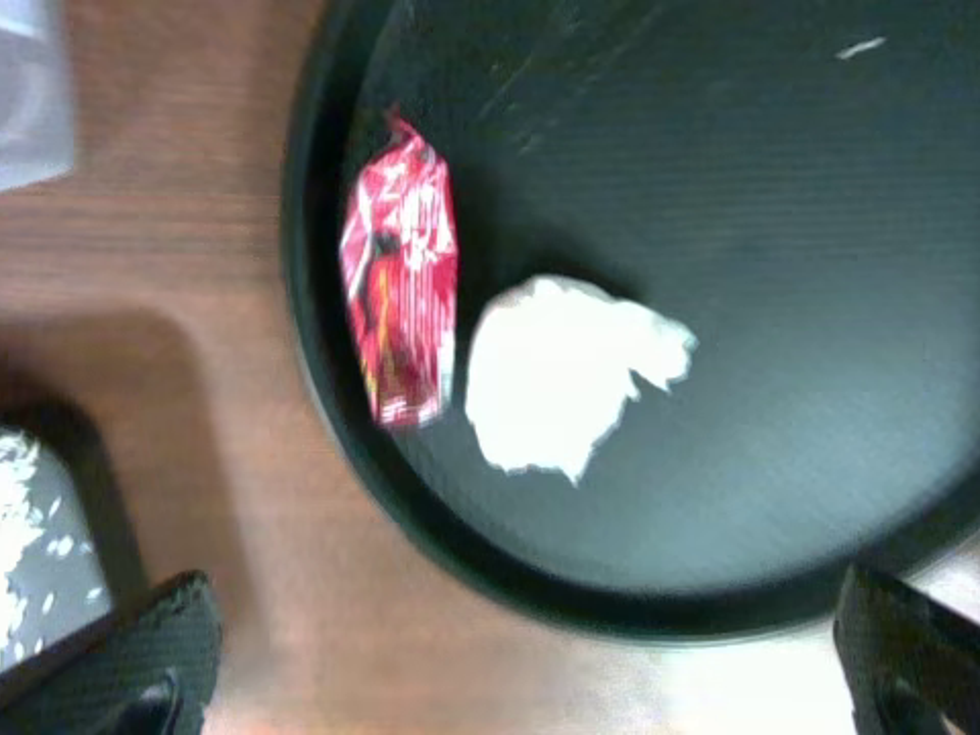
Question: Up or down, and how much, to bring the fingers in line with the black tray seen at x=746, y=176 in the wrist camera picture, in inches?
Answer: 1.0 inches up

Question: How far sideways must you move the gripper to be aligned with the black tray seen at x=746, y=176, in inches?
Answer: 3.3 inches to the right

Question: From the tips of the fingers, how far forward along the approach axis is the red snack wrapper seen at x=397, y=243, in inches?
Answer: 5.7 inches

